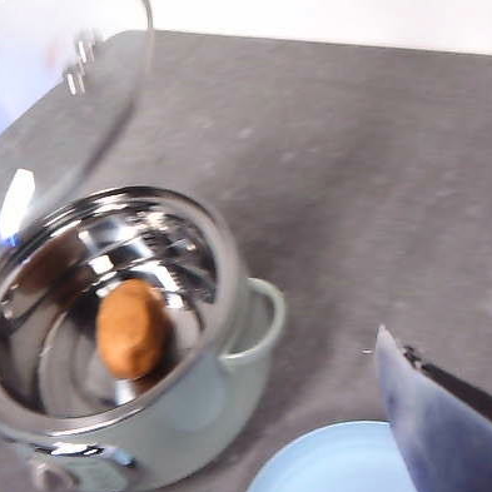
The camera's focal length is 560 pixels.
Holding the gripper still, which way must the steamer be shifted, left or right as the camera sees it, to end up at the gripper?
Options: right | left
right
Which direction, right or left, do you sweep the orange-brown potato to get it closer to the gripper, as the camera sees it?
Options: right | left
right
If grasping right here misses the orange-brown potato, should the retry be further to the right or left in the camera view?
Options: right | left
left
